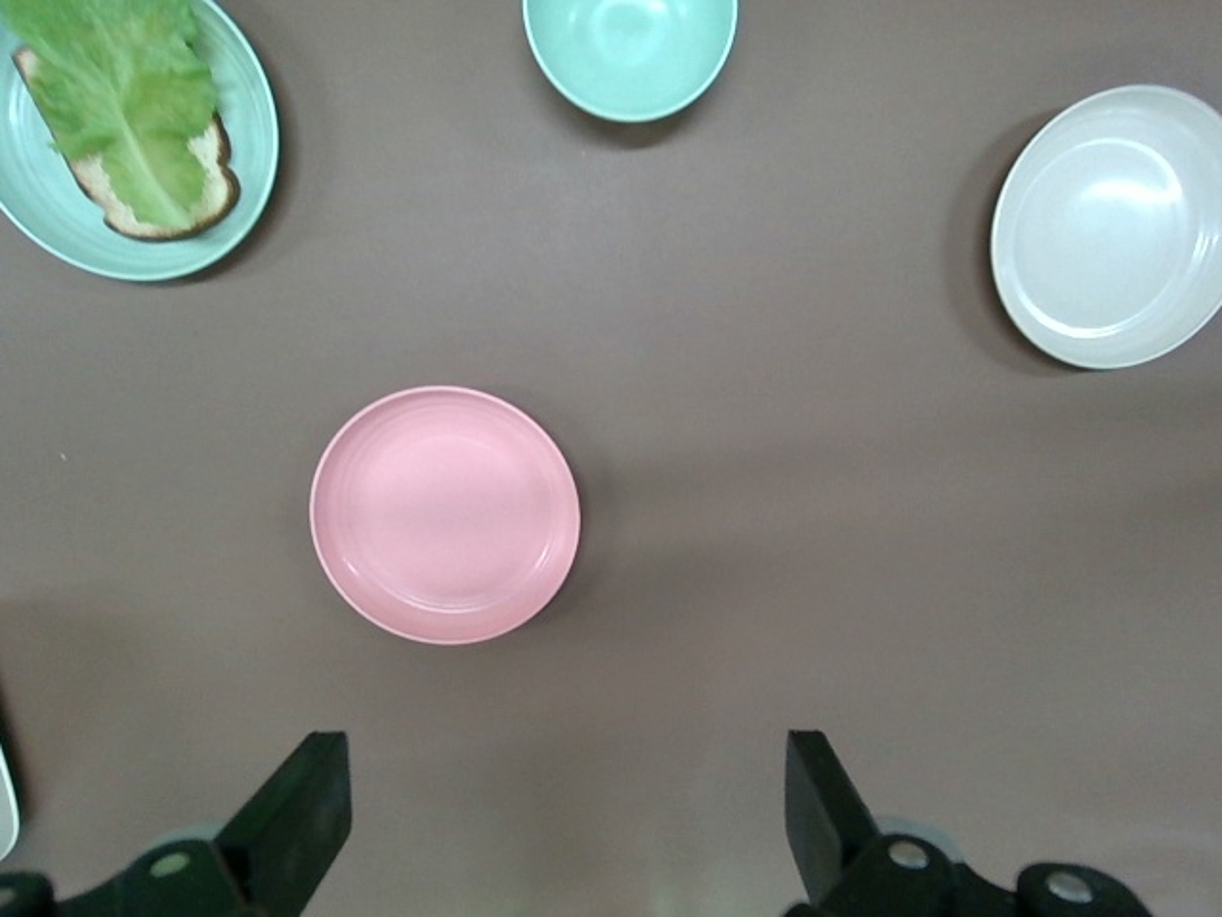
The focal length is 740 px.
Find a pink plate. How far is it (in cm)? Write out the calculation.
Pixel: (443, 501)
Edges: (312, 514), (579, 514)
Size in pixels = 579 - 312 = 267 px
Real size ≈ 19.7 cm
Depth = focal length · real size / size in pixels = 740 · 19.7 / 267 = 54.6 cm
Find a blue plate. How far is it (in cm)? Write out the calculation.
Pixel: (625, 58)
Edges: (539, 61), (724, 61)
Size in pixels = 724 - 539 = 185 px
Real size ≈ 11.9 cm
Depth = focal length · real size / size in pixels = 740 · 11.9 / 185 = 47.6 cm
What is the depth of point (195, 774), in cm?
60.3
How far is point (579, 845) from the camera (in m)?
0.634
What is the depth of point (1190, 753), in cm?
64.9
